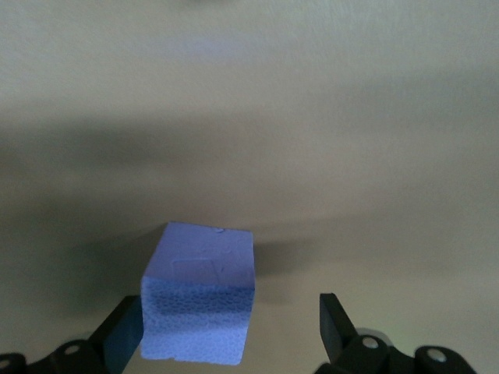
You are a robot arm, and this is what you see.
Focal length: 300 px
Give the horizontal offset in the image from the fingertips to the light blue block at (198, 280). The side-to-side move that centers the gripper on the light blue block at (198, 280) is 1.5 centimetres left.
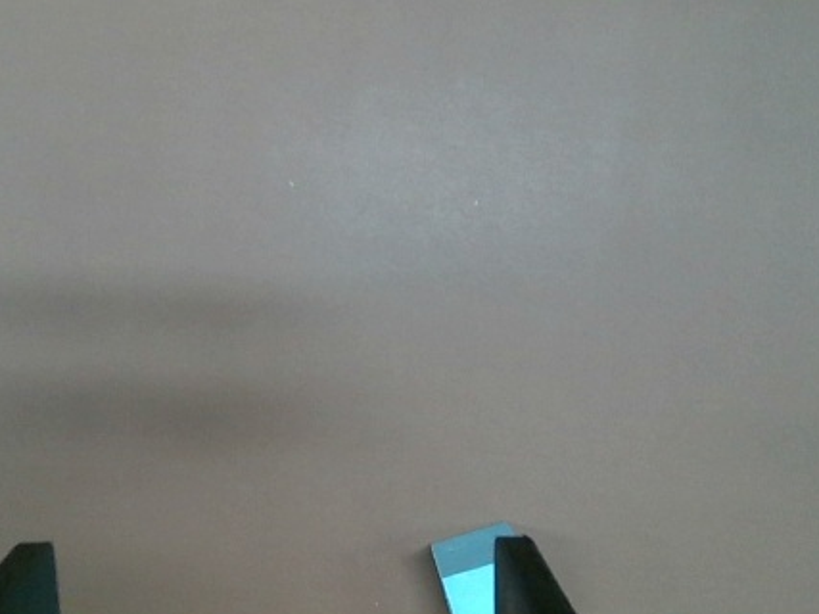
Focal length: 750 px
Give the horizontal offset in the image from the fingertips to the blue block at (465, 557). The side-to-side move that centers the gripper on the blue block at (465, 557) is 11.4 centimetres right.
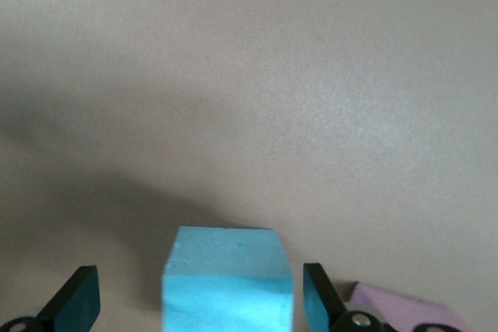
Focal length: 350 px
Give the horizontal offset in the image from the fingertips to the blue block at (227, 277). The side-to-side move that centers the gripper on the blue block at (227, 277) is 1.2 centimetres right.
